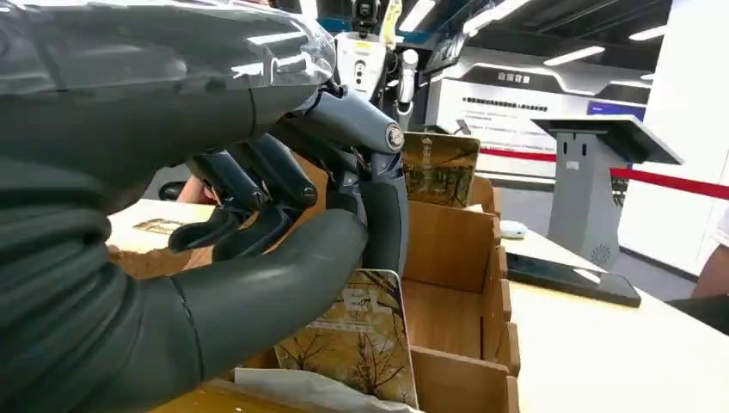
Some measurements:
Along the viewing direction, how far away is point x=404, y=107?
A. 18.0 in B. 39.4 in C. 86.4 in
C

